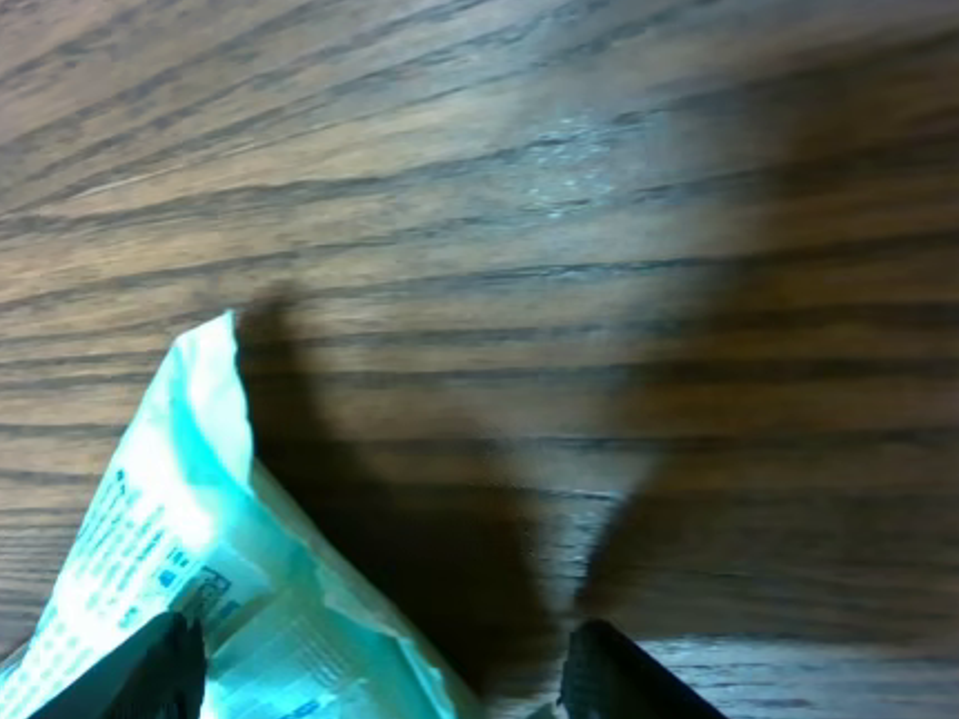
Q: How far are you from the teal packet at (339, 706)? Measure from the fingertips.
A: around 0.4in
